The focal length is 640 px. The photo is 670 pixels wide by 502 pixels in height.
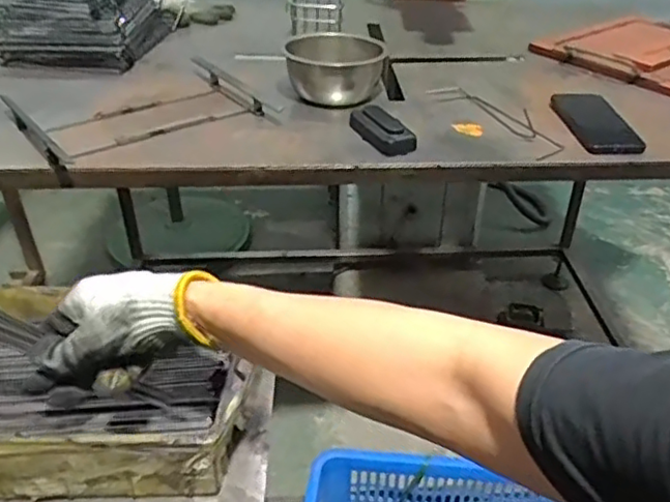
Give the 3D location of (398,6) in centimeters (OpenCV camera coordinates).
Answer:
(12.4, -47.6, 125.0)

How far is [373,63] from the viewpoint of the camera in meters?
0.877

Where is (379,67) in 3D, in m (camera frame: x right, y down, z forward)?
(0.062, -0.253, 0.887)

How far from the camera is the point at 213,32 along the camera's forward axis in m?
1.181

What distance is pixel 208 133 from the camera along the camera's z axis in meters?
0.819

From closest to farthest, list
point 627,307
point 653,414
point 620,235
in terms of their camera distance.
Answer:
point 653,414, point 627,307, point 620,235

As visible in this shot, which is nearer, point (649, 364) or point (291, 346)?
point (649, 364)

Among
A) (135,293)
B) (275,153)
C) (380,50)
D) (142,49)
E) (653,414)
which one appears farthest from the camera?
(142,49)

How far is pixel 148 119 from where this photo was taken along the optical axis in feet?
2.850

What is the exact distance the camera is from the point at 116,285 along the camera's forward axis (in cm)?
47.1

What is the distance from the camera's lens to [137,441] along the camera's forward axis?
0.471 metres

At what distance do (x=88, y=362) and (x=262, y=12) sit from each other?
901mm

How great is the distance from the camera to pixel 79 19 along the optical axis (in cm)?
95.0

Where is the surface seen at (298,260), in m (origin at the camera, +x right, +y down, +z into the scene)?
(-0.097, 0.026, 1.786)

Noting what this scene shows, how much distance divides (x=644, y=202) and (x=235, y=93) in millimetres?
1633

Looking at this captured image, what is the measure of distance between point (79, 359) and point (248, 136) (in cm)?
41.7

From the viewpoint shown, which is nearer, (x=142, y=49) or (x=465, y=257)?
(x=142, y=49)

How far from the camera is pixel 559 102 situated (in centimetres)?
89.1

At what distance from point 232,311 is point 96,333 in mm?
100

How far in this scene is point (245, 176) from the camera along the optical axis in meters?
0.761

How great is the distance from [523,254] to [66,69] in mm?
1220

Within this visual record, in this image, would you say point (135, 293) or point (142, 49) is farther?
point (142, 49)

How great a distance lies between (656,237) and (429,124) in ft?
4.794
